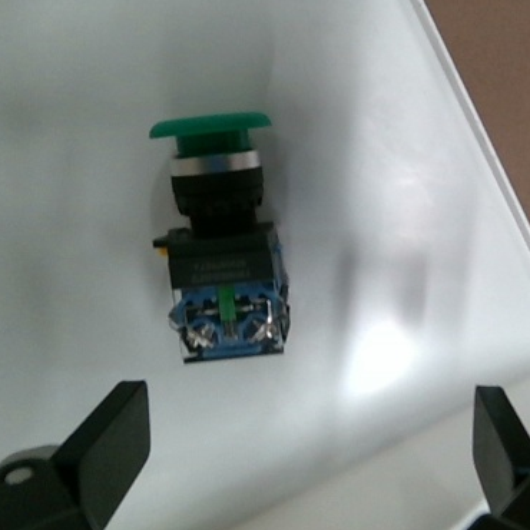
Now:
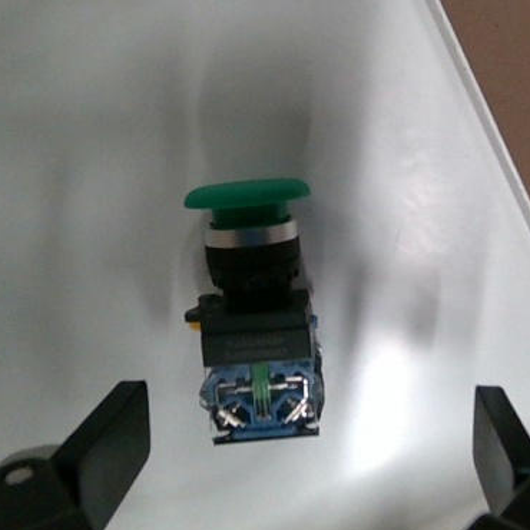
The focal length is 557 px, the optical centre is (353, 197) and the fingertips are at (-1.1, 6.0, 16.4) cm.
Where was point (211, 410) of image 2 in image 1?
[181, 332]
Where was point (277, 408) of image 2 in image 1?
[243, 329]
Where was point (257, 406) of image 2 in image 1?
[224, 326]
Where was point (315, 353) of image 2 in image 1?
[282, 280]
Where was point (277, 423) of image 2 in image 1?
[243, 342]
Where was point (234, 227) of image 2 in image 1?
[197, 155]
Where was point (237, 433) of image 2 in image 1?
[205, 352]
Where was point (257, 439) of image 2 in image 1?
[224, 357]
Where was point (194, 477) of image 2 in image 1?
[167, 396]
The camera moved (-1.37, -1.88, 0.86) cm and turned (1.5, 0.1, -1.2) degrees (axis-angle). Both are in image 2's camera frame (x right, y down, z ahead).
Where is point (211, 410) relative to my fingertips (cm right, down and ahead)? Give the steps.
Match in image 1: (181, 332)
Lens distortion: small
Corrected for the turn = (181, 332) rotated by (-1.5, -0.1, 1.2) degrees = (176, 344)
Shift in y = 344 − 410 = -66 px
Pixels from centre = 344 − 197 = 147 px
Depth = (focal length × move down − pixels from centre × move ahead) ÷ shift = (557 × (-1.88) − 147 × 0.86) ÷ (-66) = (-1047.16 − 126.42) ÷ (-66) = -1173.58 ÷ (-66) = 17.8 cm
Right of the camera = (x − centre x) × depth ÷ focal length = (211 − 353) × 17.8 ÷ 557 = -4.5 cm
Down from the camera = (y − centre y) × depth ÷ focal length = (410 − 197) × 17.8 ÷ 557 = 6.8 cm
From the fingertips = (right, down, depth) − fingertips = (-4.5, 6.8, 17.8) − (-1.1, 6.0, 16.4) = (-3.4, 0.8, 1.4) cm
Would closing now pinch that exact spot? maybe
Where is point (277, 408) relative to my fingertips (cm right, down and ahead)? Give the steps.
Match in image 1: (243, 329)
Lens distortion: small
Corrected for the turn = (243, 329) rotated by (-1.5, -0.1, 1.2) degrees = (238, 342)
Shift in y = 342 − 408 = -66 px
Pixels from centre = 342 − 197 = 145 px
Depth = (focal length × move down − pixels from centre × move ahead) ÷ shift = (557 × (-1.88) − 145 × 0.86) ÷ (-66) = (-1047.16 − 124.7) ÷ (-66) = -1171.86 ÷ (-66) = 17.8 cm
Right of the camera = (x − centre x) × depth ÷ focal length = (277 − 353) × 17.8 ÷ 557 = -2.4 cm
Down from the camera = (y − centre y) × depth ÷ focal length = (408 − 197) × 17.8 ÷ 557 = 6.7 cm
From the fingertips = (right, down, depth) − fingertips = (-2.4, 6.7, 17.8) − (-1.1, 6.0, 16.4) = (-1.3, 0.7, 1.4) cm
Would closing now pinch that exact spot? maybe
